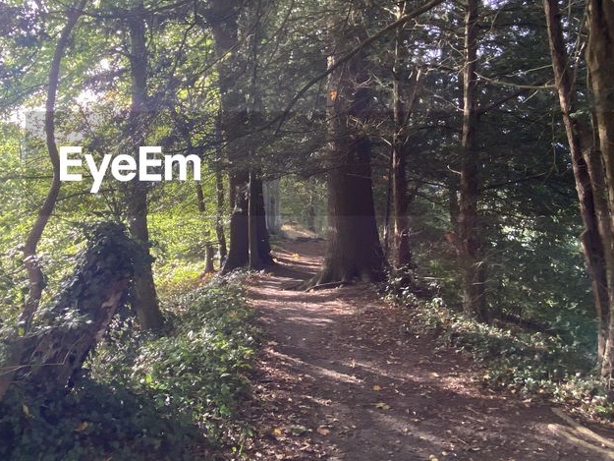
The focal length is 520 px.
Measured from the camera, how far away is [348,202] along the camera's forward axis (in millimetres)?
10360

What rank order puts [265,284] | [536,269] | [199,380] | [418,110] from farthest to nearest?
[265,284], [418,110], [536,269], [199,380]

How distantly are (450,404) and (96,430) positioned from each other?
3457mm

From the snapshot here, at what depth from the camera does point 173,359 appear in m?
5.50

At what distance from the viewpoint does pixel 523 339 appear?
677 cm

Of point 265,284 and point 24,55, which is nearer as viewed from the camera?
point 24,55

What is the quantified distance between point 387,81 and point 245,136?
12.8 ft

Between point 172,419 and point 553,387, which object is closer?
point 172,419

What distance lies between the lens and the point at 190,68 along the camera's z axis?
17.4 ft

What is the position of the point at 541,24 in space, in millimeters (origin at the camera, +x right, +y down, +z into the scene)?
(2963, -2726, 7055)

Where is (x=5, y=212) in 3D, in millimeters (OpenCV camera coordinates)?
(-4326, -242, 6770)

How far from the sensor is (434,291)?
873 cm

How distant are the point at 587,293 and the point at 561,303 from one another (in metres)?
0.39

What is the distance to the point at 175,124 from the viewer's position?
5.58 metres

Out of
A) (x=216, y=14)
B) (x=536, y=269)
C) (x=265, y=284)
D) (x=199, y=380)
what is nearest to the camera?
(x=216, y=14)

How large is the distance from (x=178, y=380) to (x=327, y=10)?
402 centimetres

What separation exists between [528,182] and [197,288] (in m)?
7.33

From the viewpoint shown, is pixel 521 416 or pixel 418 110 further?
pixel 418 110

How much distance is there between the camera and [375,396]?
5.87m

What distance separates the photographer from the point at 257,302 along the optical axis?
974 centimetres

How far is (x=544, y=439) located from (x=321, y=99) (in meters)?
5.93

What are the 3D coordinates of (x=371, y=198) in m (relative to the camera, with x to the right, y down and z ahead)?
(1.20, -0.72, 10.80)

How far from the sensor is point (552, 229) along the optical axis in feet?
23.4
